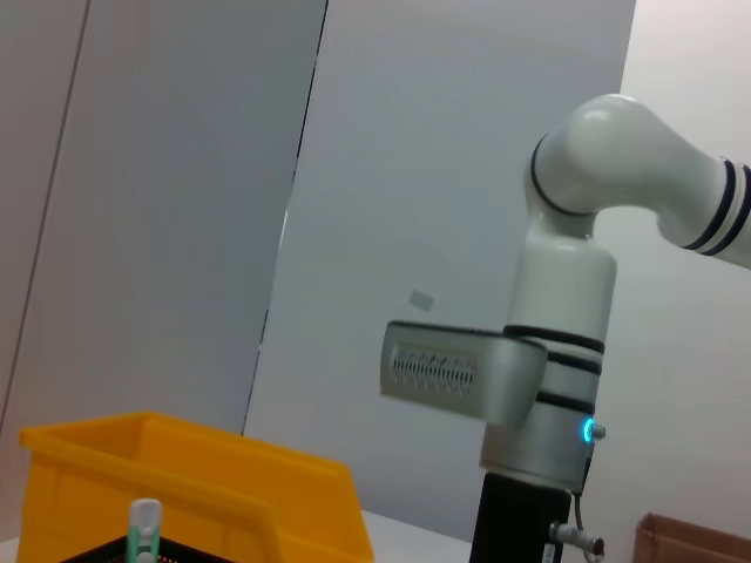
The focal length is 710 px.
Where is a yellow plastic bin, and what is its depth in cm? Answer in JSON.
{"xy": [243, 499], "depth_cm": 41.3}
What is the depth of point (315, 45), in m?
0.95
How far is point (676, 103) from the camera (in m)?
2.45
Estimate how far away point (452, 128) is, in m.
0.93
